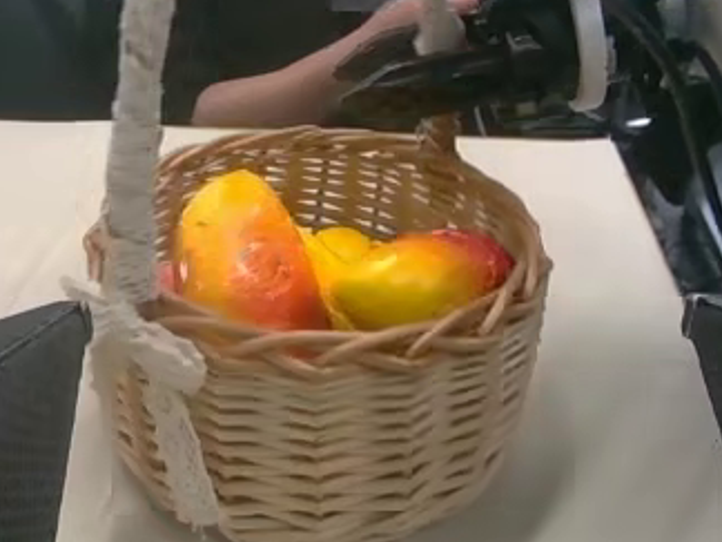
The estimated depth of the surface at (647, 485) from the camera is 15 inches.
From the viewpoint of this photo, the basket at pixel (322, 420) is 11 inches away.
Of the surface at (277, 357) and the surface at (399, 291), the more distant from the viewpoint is the surface at (399, 291).
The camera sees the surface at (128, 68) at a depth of 9 inches.
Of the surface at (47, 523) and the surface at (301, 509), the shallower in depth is the surface at (47, 523).
